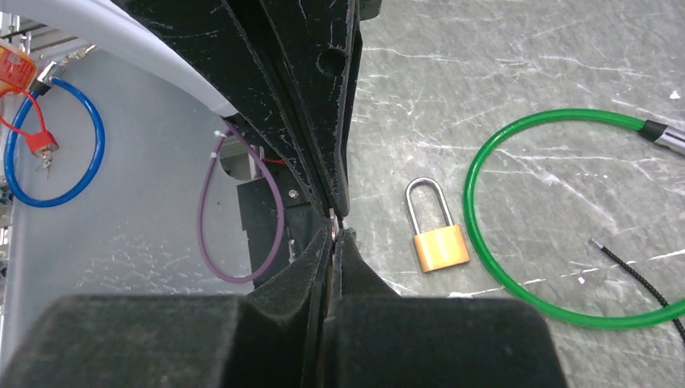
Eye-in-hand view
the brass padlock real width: 5 cm
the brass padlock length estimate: 12 cm
